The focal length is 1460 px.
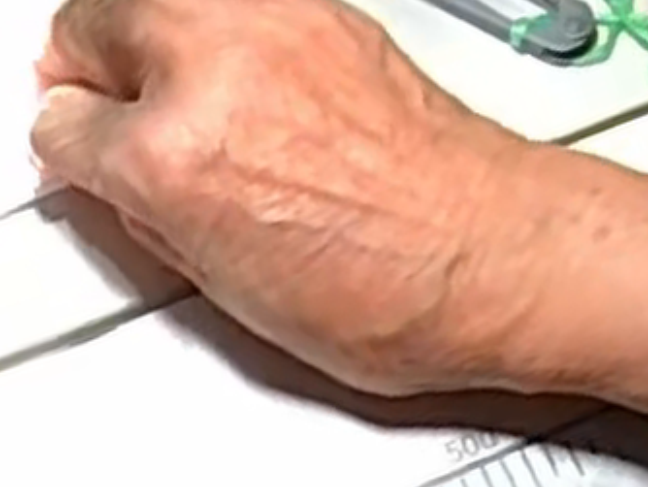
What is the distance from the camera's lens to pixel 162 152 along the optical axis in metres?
0.30

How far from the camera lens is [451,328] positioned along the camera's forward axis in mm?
303

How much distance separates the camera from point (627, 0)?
1.245 feet

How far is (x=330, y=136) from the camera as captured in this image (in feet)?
1.00

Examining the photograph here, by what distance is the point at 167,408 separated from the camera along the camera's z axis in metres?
0.34

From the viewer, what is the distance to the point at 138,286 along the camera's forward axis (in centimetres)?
35.0

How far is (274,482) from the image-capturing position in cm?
32.6

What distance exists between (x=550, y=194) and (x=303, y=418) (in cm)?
7.7

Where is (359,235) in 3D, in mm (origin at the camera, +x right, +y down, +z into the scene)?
(7, -2, 302)

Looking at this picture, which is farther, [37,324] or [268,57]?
[37,324]

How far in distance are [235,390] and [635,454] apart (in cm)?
9.1

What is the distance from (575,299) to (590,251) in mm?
10

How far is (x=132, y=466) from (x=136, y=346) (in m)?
0.03

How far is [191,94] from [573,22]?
0.376 ft

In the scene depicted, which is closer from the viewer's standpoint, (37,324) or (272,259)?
(272,259)

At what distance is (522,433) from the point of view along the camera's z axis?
32.8 centimetres

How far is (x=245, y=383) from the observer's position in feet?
1.10

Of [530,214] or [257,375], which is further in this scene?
[257,375]

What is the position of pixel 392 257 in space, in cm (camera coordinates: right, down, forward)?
(1.4, 0.3, 30.1)

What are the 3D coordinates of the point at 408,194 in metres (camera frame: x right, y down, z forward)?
(0.018, -0.010, 0.305)

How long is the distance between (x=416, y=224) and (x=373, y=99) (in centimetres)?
3.0
